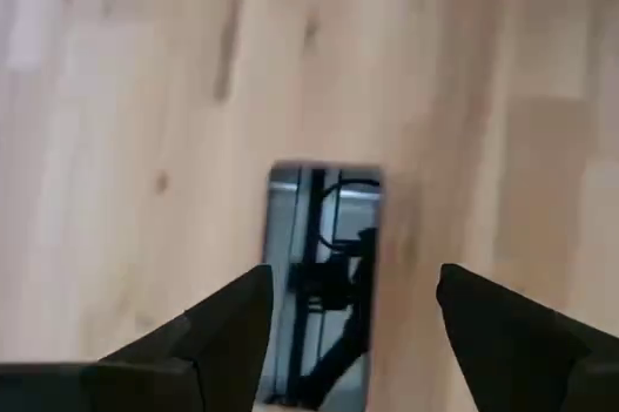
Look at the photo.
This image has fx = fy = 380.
How much more forward travel do the fingers need to be level with the phone at (321, 282)?
11.3cm more.
Tell me how to nudge the arm so it's aiming right at the phone at (321, 282).
Shift it 1.4cm to the left and 6.5cm down.
